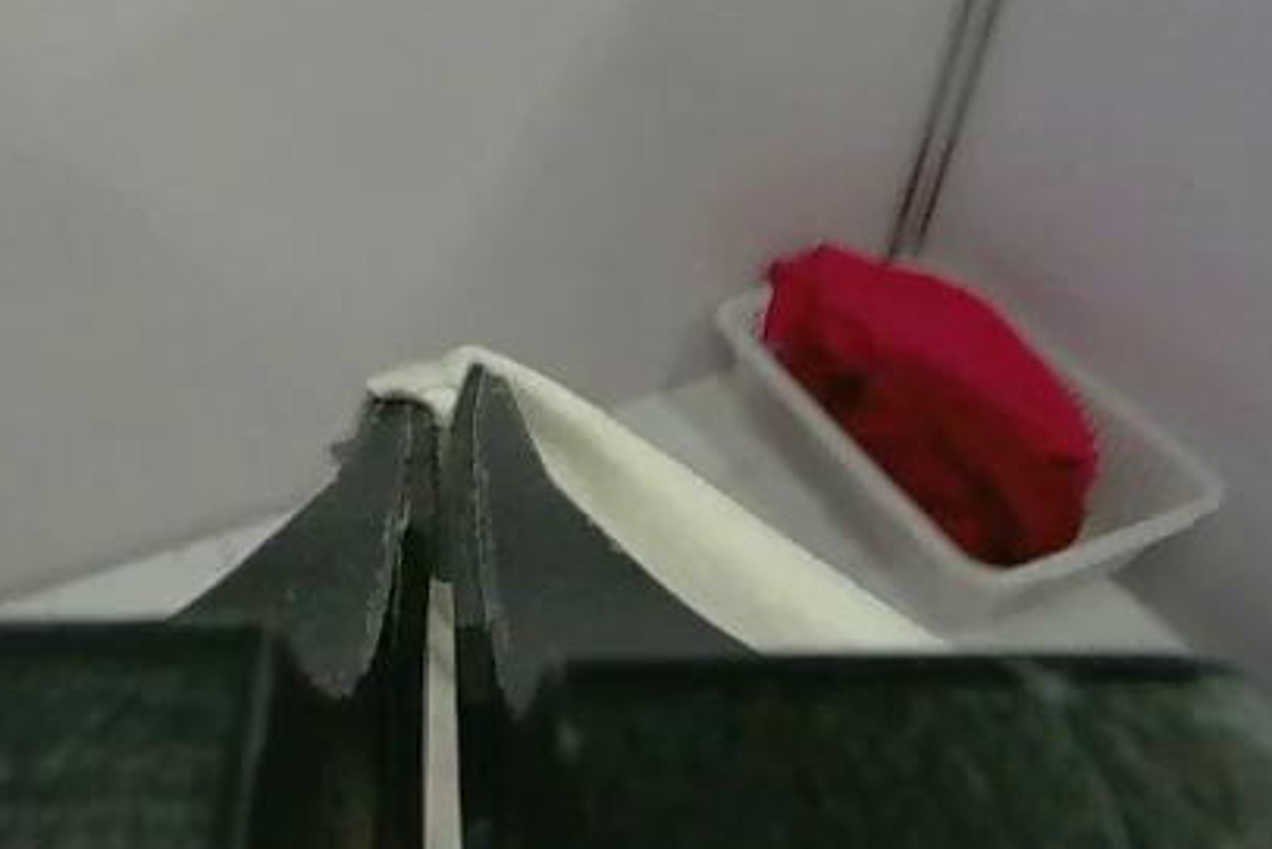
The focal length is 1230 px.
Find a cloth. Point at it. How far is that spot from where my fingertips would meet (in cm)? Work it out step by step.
Where the fingertips would meet: pixel (445, 396), depth ≈ 14.9 cm
Cloth: pixel (925, 377), depth ≈ 93.8 cm
Forward = object depth − fingertip depth = 93.8 − 14.9 = 78.9 cm
Right of the fingertips ≈ 35.9 cm
Down from the fingertips ≈ 8.5 cm
Distance = √(forward² + right² + down²) = √(78.9² + 35.9² + 8.5²) = 87.1 cm
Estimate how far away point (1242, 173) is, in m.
0.88
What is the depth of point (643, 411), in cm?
102.8
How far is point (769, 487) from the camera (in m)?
0.97
